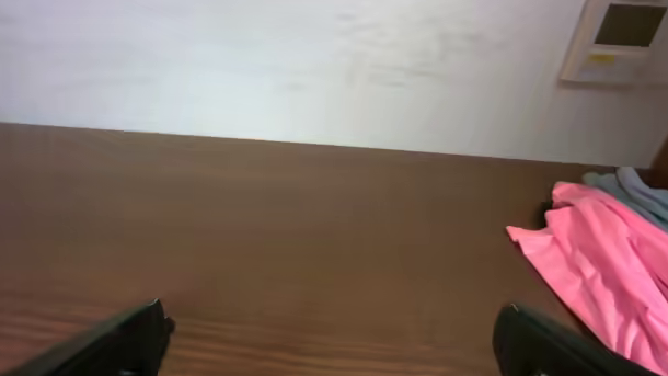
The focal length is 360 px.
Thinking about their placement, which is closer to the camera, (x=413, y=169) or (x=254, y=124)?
(x=413, y=169)

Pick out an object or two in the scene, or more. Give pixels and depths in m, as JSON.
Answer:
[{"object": "small wall panel", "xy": [622, 33], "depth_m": 0.516}]

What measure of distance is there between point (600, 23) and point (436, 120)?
261 millimetres

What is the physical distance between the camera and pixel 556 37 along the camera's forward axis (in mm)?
530

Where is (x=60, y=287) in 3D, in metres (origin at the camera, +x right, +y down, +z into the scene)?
(-0.244, 0.089, 0.313)

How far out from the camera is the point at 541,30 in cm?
52.5

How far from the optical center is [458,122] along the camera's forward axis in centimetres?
60.0

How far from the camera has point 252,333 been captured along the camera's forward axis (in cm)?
28.4

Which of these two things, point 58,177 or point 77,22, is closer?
point 58,177

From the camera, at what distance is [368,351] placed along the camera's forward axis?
0.277 meters

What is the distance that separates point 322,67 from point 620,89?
475mm

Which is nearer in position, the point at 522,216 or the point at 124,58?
the point at 522,216

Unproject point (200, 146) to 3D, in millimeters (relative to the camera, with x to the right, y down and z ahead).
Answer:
(-224, -70, 595)

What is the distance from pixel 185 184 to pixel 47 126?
0.358 meters

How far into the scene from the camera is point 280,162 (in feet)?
1.835

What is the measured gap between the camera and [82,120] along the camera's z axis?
2.019 ft

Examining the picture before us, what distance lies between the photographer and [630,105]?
575 millimetres

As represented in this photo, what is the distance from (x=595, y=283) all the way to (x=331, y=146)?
42.0 cm
